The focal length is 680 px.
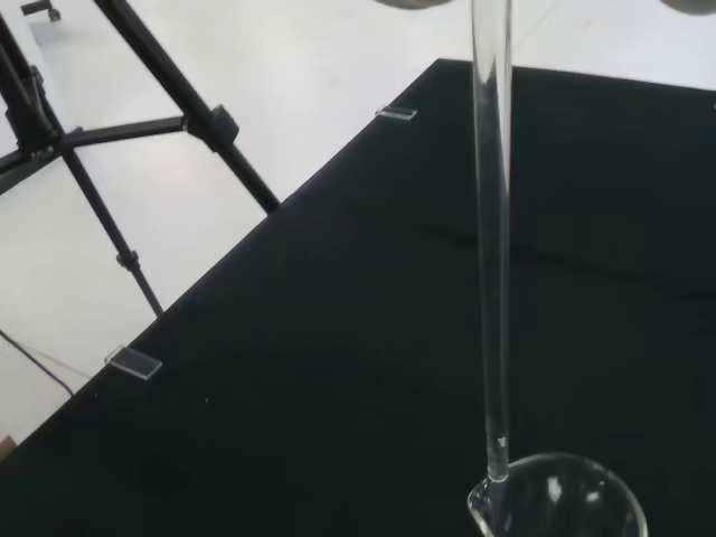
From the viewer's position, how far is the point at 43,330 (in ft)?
5.443

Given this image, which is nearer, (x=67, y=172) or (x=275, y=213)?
(x=275, y=213)

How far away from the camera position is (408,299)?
546 millimetres

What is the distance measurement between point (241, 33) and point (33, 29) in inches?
39.81

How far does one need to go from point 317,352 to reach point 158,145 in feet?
6.171

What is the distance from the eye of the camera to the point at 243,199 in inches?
76.67

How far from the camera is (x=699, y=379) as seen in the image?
0.455m

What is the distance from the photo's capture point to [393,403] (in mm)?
468

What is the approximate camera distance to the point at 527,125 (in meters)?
0.732

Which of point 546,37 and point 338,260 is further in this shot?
point 546,37

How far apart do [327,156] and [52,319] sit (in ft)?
2.913

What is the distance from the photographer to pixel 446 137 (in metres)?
0.731

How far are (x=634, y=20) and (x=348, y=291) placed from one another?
8.614 feet

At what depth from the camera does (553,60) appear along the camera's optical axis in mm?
2542

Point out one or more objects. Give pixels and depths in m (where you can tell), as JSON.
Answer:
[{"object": "tripod", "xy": [123, 134], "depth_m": 0.658}, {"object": "long glass rod", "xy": [492, 236]}, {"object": "small clear glass beaker", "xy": [559, 501]}]

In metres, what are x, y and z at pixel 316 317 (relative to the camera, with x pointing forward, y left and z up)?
(0.543, 0.036, -0.038)

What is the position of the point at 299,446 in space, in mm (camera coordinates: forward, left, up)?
(450, 41, -117)
